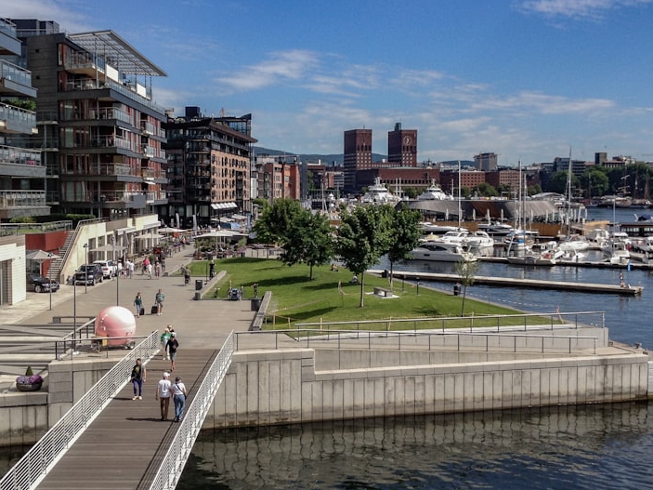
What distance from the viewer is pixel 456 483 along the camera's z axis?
28.3 metres

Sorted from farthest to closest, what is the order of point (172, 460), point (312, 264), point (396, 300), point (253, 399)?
point (312, 264) → point (396, 300) → point (253, 399) → point (172, 460)

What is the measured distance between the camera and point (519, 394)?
3666 cm

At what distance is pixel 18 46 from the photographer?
153ft

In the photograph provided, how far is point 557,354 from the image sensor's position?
38.5 meters

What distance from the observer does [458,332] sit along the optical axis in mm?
38225

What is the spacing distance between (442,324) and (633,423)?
32.7ft

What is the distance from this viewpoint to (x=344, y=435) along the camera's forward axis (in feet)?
108

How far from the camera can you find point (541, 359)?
123ft

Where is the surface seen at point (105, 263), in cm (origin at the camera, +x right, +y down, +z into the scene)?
(-1887, 159, 6368)

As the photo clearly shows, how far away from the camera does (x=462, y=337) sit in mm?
37887

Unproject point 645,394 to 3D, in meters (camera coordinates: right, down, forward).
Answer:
(15.74, 7.41, 38.42)

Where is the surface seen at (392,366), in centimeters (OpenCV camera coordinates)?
(310, 574, 3591)

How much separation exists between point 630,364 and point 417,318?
1056cm

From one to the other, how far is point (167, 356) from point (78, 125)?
4444 cm

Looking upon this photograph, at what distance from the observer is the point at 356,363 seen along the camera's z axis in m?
36.2

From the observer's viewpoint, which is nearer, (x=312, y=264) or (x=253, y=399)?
(x=253, y=399)

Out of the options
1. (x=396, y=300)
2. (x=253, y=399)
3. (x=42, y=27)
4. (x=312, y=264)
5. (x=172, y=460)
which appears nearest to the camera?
(x=172, y=460)

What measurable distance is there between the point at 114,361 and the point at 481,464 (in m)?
15.2

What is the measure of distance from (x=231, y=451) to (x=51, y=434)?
40.3ft

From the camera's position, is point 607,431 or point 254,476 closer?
point 254,476

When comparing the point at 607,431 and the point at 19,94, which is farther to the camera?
the point at 19,94

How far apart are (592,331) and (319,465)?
720 inches
